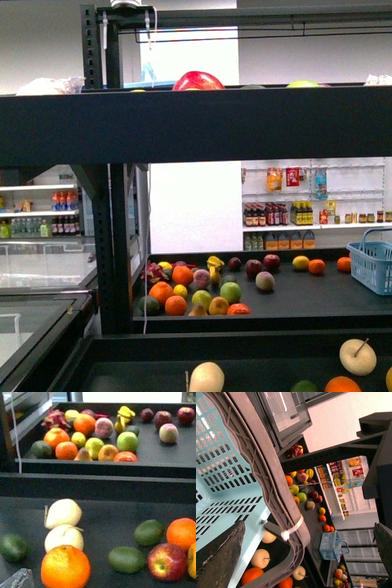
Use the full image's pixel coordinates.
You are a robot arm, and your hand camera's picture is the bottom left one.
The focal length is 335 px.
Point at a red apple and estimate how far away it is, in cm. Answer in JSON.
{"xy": [166, 560], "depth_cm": 66.9}
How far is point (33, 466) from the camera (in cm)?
107.0
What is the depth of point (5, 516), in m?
0.92
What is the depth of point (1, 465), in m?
1.03
